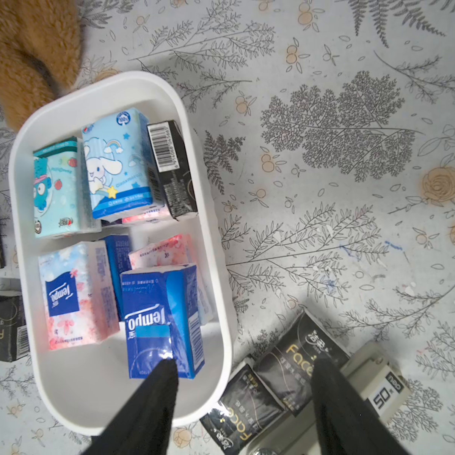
- To hold on to the part of the white storage box @ (x=85, y=383) with a single half-width crop, which side should I cut away, left or right?
- right
- If the image were rotated a full 360 degrees, which side would the white storage box @ (x=85, y=383) be on, left or right?
- left
